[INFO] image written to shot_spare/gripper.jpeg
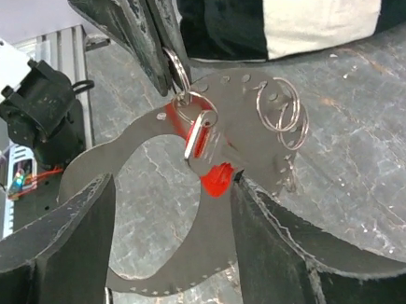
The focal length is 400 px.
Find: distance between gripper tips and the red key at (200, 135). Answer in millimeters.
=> About 21 mm.
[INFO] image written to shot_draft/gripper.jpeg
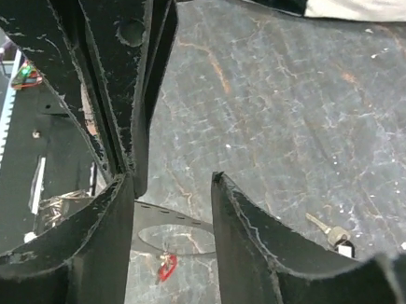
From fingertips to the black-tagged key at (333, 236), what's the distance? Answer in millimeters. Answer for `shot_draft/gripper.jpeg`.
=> About 361 mm.
